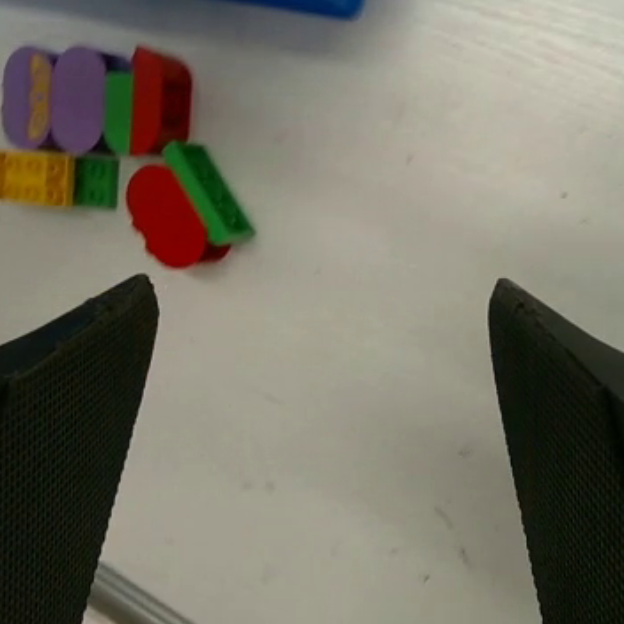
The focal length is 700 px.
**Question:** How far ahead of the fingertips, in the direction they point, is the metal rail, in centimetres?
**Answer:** 0.6

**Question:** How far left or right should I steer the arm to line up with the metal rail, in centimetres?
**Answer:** 14.2 to the left

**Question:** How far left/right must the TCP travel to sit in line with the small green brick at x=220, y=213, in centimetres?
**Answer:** 6.7 to the left

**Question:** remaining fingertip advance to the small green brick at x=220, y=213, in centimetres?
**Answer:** 16.5

